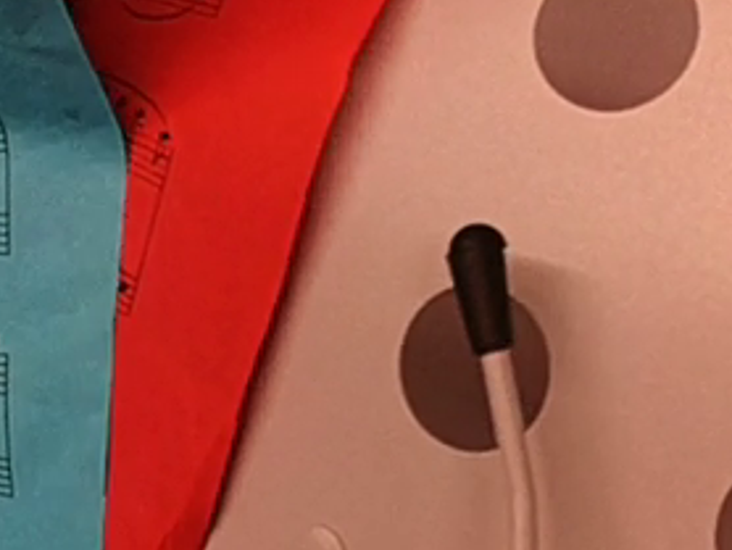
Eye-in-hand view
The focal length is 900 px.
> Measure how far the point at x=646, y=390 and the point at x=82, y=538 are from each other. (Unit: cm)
The distance is about 10cm.
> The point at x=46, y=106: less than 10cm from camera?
no
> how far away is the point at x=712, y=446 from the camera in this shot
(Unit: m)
That's 0.09m.
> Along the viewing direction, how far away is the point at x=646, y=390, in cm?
That's 10cm.
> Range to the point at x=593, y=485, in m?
Estimated at 0.10m.
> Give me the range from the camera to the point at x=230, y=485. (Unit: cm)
Around 13cm.
